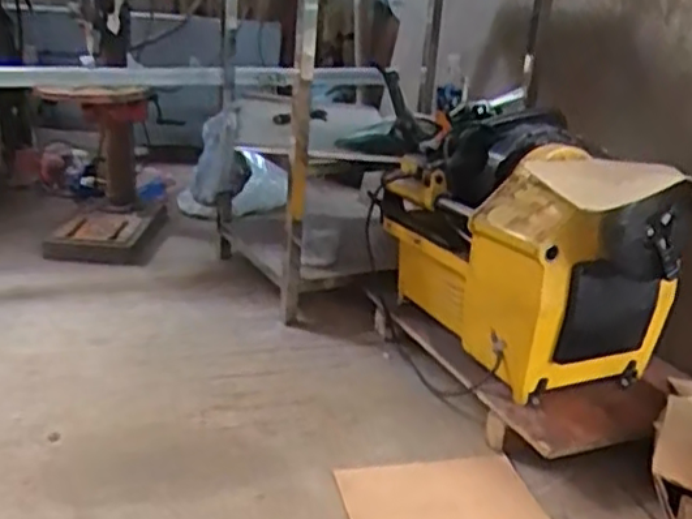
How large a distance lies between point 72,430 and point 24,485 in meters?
0.168

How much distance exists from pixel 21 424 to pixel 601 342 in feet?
3.303

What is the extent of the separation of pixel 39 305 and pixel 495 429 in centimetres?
109.2

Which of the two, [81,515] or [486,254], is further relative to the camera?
[486,254]

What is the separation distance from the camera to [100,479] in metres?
1.266

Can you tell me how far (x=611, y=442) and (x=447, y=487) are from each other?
12.13 inches

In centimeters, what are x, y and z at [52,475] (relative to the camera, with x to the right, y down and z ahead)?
(-47.1, 34.6, 127.8)

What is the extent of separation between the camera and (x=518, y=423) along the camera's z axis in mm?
1299

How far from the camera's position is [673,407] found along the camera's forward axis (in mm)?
1301

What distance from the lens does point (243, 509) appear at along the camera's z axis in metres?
1.197

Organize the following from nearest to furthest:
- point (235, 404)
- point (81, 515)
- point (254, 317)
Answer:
point (81, 515)
point (235, 404)
point (254, 317)

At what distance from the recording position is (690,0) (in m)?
1.683

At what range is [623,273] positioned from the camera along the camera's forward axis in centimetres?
128.6

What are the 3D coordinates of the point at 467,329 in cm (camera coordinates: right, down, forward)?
(21.9, 12.6, 143.5)

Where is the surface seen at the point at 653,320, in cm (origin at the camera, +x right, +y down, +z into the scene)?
(54.9, 10.8, 141.5)

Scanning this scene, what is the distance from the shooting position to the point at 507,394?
1317 mm

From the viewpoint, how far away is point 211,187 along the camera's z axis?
6.621 ft

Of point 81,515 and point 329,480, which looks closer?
point 81,515

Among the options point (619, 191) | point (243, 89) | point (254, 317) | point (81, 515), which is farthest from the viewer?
point (243, 89)

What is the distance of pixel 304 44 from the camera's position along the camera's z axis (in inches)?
65.64

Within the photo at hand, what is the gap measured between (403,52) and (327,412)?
1.237 meters

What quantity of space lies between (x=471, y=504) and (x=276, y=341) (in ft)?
2.276

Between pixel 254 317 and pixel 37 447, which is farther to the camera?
pixel 254 317
